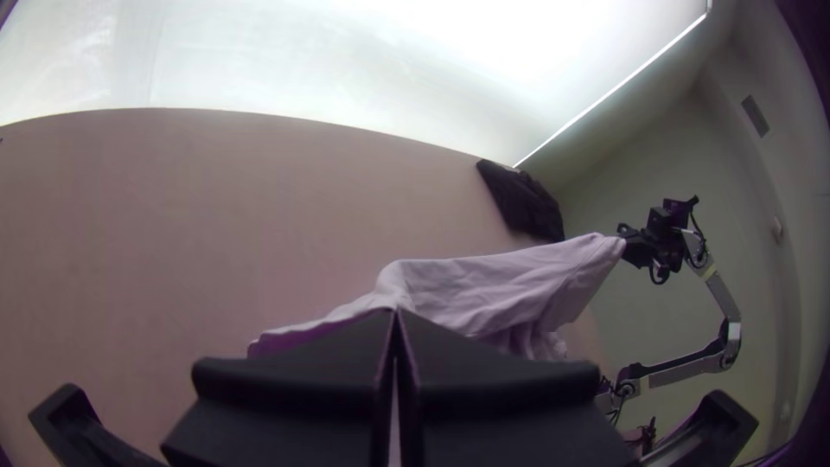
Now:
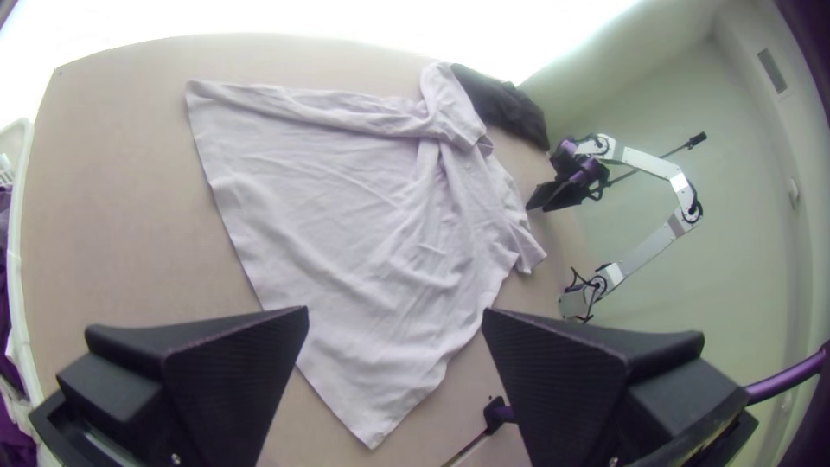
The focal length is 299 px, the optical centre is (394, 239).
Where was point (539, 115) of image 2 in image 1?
[556, 208]
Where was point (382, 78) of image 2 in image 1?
[422, 188]
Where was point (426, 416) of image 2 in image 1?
out of view
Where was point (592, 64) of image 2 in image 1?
[588, 135]
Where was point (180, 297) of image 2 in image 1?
out of view
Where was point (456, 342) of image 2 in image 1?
out of view
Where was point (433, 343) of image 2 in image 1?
out of view
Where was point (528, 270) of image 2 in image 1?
hidden
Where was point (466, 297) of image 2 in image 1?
hidden
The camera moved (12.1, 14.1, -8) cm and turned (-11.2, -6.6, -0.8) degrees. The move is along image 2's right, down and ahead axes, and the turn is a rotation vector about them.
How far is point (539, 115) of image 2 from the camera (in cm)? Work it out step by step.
In image 1: (556, 208)
Lens distortion: too large to triangulate
Estimated depth ≈ 76.9 cm
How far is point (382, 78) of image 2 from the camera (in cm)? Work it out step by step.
In image 1: (422, 188)
Lens distortion: too large to triangulate
Estimated depth ≈ 51.7 cm
